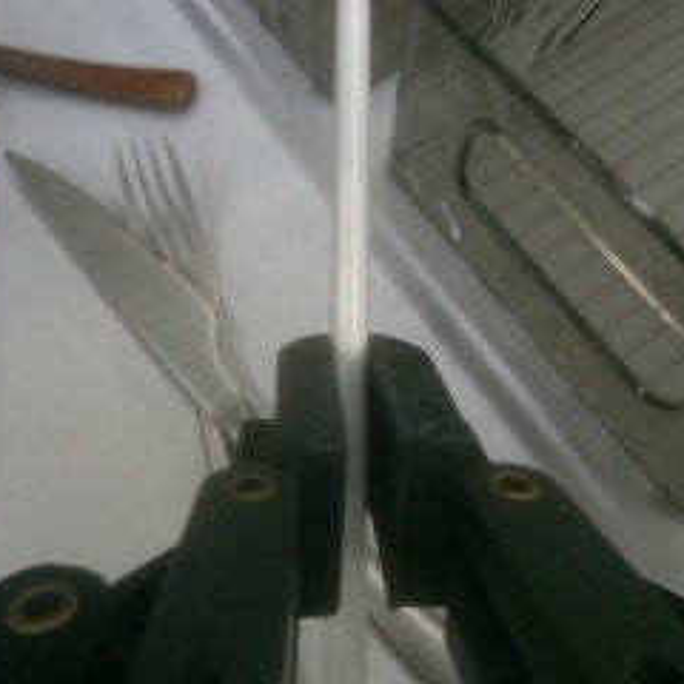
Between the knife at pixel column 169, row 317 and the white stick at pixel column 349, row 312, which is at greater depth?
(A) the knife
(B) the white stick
(A)

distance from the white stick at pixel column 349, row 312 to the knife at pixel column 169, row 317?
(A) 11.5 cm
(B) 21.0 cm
(A)

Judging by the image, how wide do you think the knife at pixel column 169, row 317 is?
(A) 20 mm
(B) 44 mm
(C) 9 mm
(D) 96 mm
(A)

